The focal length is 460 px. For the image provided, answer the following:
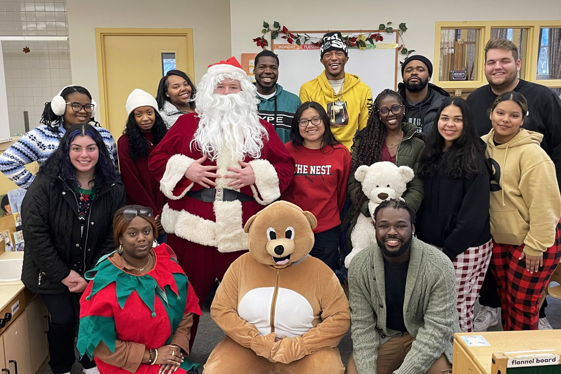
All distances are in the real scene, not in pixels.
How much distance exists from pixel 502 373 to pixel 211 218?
1522mm

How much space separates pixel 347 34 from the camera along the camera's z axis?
204 inches

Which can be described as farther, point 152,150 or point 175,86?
point 175,86

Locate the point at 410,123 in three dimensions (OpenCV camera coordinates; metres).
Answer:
(0.78, -0.38, 2.76)

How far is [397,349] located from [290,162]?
1.14 m

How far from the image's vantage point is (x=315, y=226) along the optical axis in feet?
7.54

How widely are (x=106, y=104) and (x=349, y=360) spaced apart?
4698mm

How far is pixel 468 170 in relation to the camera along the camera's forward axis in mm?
2408

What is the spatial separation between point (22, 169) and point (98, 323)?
1203 millimetres

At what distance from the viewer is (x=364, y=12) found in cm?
513

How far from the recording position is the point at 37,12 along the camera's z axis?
5.82 metres

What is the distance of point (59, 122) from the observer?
9.16 feet

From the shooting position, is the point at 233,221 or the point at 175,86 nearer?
the point at 233,221

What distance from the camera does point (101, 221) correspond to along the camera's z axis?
244 centimetres

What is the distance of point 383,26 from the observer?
5.11 m

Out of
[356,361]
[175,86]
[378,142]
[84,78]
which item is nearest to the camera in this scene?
[356,361]

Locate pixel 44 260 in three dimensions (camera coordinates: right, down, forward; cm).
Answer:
(-119, 37, 232)

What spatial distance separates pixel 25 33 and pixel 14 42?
0.66ft

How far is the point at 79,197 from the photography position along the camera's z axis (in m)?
2.40

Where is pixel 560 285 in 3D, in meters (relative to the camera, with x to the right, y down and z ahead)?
(1.98, 0.70, 3.26)

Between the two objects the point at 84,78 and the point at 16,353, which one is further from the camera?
the point at 84,78

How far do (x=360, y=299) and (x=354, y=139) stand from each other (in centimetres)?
107

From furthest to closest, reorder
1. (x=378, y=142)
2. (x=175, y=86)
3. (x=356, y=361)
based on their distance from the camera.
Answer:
(x=175, y=86) → (x=378, y=142) → (x=356, y=361)
